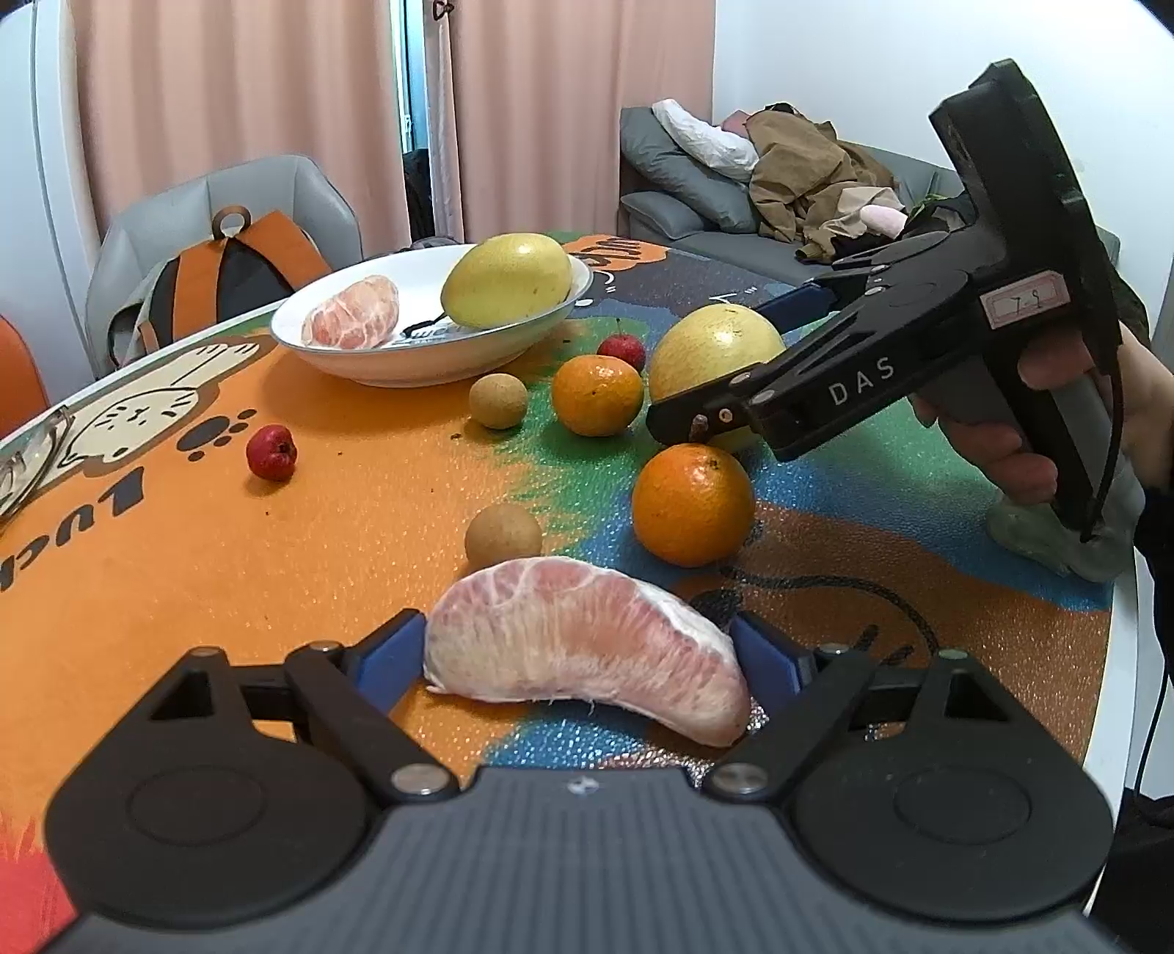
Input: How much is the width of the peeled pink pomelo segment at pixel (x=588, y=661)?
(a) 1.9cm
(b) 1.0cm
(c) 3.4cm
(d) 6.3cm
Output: c
